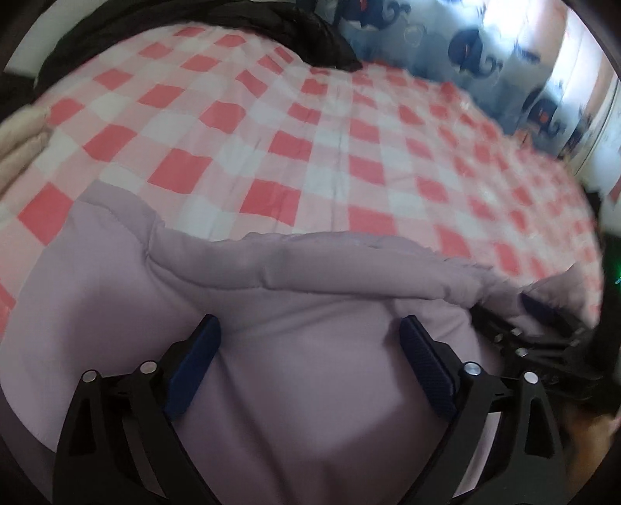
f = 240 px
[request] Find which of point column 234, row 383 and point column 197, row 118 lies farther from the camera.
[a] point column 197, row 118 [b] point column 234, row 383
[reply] [a]
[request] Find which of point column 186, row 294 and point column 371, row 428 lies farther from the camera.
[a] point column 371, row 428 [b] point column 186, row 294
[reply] [b]
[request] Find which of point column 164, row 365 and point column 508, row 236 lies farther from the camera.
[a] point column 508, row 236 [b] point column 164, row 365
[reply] [a]
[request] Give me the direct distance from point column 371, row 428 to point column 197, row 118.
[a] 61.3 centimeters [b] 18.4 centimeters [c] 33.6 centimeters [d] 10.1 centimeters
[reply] [c]
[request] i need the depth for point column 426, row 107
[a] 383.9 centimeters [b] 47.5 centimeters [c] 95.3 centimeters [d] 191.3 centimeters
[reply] [b]
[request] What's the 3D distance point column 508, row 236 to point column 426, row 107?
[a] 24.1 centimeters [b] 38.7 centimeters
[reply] [b]
